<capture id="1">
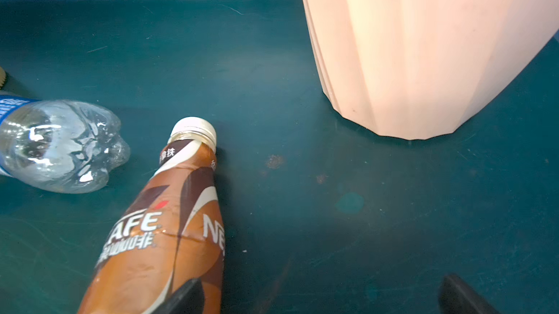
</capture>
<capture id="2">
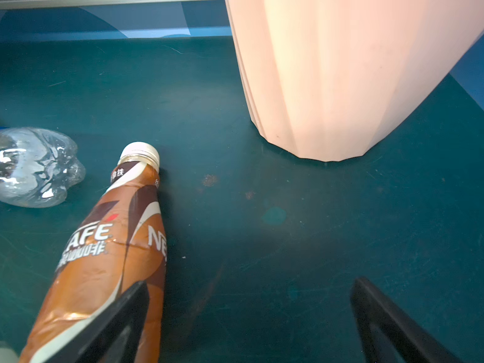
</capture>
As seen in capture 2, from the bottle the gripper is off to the right.
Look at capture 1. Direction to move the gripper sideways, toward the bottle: left.
